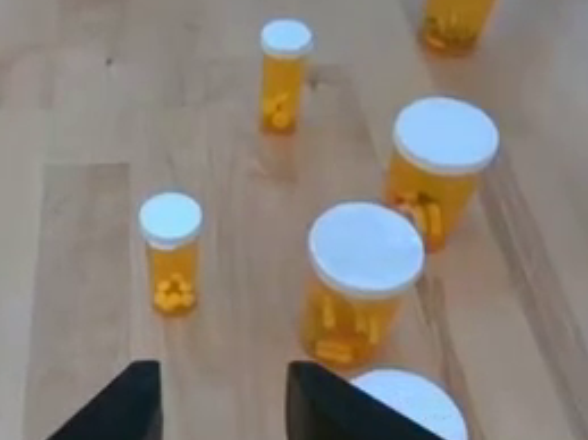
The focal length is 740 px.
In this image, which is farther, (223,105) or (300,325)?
(223,105)

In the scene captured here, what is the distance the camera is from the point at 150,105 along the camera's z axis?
0.444 m

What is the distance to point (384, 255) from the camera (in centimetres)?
29.8

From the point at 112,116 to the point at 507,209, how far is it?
0.745 feet

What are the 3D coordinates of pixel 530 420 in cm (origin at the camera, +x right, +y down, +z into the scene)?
(9.9, 8.6, 33.1)

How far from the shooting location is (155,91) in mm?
453

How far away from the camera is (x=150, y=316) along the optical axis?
1.131ft

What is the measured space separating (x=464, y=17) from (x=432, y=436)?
434mm

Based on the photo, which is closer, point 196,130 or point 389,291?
point 389,291

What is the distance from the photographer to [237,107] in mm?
449

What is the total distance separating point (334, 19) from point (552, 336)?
0.261 meters

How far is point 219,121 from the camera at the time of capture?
0.440 m

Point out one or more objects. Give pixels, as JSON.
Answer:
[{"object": "white cap", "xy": [407, 407]}]

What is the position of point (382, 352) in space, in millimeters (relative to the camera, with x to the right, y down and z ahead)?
(39, 61, 345)

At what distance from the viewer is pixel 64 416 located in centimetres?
30.5

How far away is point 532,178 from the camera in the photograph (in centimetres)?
43.1

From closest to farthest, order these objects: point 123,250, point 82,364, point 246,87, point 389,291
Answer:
1. point 389,291
2. point 82,364
3. point 123,250
4. point 246,87

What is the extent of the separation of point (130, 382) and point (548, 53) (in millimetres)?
468
